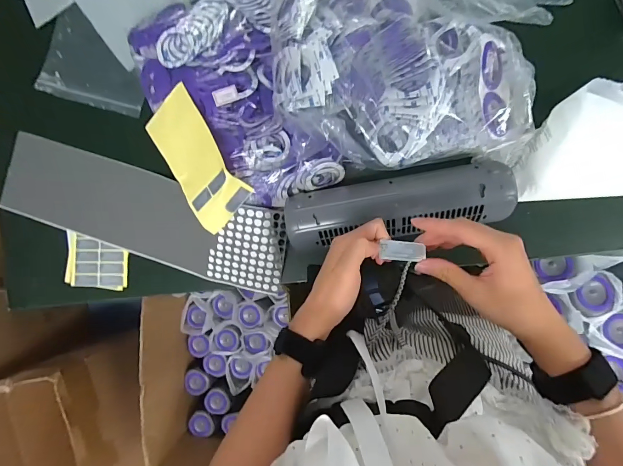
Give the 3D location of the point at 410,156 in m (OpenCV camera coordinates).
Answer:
(0.136, -0.106, 0.475)

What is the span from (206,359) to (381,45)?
929mm

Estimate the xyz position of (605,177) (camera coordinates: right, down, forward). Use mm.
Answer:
(405, -76, 474)

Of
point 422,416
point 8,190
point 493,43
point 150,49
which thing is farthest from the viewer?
point 8,190

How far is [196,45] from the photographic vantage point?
1.672 feet

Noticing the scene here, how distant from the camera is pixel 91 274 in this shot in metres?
0.61

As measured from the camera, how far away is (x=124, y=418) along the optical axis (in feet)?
3.30

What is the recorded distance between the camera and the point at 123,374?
1039 mm

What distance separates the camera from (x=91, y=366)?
0.97 m

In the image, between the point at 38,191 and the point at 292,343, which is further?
the point at 38,191

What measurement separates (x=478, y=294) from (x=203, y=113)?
434 mm

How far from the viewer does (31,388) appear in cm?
105.5

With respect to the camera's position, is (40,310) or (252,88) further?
(40,310)

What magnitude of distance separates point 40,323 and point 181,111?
89.4 cm

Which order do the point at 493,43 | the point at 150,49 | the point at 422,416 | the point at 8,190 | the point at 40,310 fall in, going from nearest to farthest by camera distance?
the point at 422,416 < the point at 493,43 < the point at 150,49 < the point at 8,190 < the point at 40,310

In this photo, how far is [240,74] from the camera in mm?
511

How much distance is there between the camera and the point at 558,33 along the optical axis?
0.50 meters

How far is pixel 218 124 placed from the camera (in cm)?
51.6

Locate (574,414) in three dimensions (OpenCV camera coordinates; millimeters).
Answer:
(206, 143, 269)

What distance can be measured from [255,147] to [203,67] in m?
0.14

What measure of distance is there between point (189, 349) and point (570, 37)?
3.632 ft

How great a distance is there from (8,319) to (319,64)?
3.620 feet

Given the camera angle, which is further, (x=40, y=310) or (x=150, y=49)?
(x=40, y=310)
